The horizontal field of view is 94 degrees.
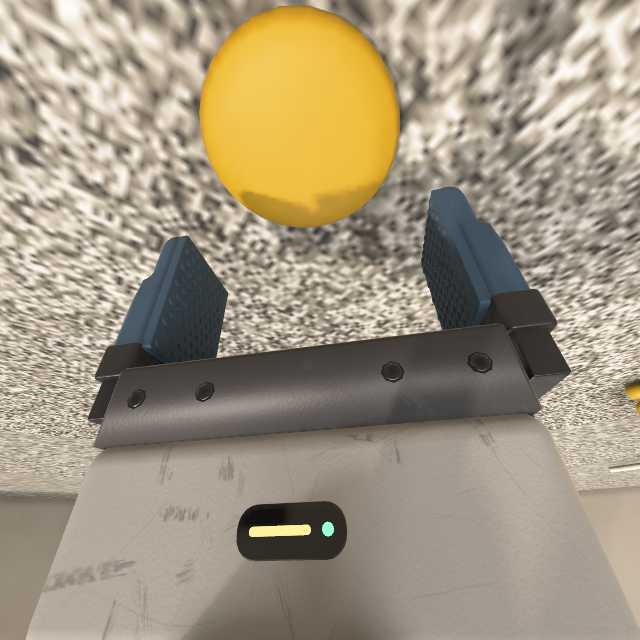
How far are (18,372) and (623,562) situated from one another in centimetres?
278.7

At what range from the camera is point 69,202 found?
16.4 centimetres

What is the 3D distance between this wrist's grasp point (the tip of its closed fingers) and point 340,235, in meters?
0.07

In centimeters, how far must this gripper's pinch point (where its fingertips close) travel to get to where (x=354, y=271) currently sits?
9.0

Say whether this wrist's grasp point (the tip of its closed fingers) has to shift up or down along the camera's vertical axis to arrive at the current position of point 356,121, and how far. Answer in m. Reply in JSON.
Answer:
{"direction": "up", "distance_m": 0.051}

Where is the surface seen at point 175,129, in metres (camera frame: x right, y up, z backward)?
(-0.066, 0.088, -0.135)

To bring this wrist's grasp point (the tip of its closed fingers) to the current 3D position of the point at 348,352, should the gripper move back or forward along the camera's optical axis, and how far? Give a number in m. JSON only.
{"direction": "back", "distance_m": 0.060}

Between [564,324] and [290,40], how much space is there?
0.31 metres

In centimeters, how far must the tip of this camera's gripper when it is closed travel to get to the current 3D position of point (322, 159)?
4.3

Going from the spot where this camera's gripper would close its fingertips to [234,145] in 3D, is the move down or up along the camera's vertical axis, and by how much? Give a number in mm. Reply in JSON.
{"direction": "up", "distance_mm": 46}

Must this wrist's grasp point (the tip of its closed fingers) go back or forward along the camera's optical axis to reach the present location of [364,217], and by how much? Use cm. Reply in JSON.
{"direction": "forward", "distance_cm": 4.8}

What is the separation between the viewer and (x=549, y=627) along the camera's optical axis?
3.9cm

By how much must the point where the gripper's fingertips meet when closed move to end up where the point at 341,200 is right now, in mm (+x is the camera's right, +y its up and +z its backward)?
(14, 31, -23)

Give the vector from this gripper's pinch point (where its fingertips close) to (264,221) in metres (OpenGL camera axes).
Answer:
(-0.030, 0.029, -0.049)

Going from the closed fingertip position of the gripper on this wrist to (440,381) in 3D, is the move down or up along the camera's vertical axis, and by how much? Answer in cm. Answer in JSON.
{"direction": "down", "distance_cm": 4.3}

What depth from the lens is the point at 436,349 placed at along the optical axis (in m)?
0.06

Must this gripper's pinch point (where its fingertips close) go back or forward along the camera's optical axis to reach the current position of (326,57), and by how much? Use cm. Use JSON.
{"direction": "back", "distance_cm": 2.2}

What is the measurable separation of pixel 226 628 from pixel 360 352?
0.05 metres

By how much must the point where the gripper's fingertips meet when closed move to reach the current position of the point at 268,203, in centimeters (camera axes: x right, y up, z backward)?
(-2.3, 3.0, -2.4)

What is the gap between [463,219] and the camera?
0.307 ft
